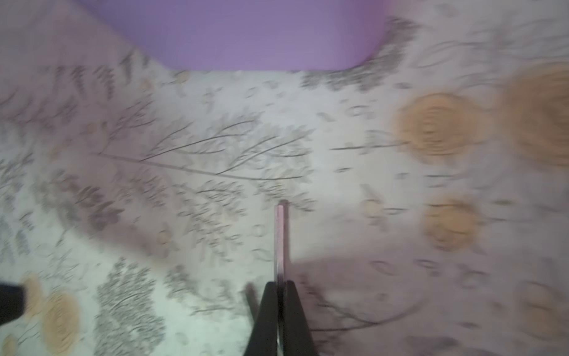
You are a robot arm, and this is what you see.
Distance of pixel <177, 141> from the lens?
0.13 meters

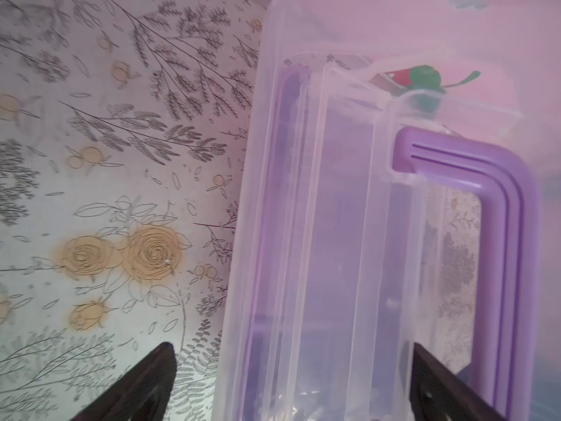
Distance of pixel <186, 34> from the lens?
0.21 meters

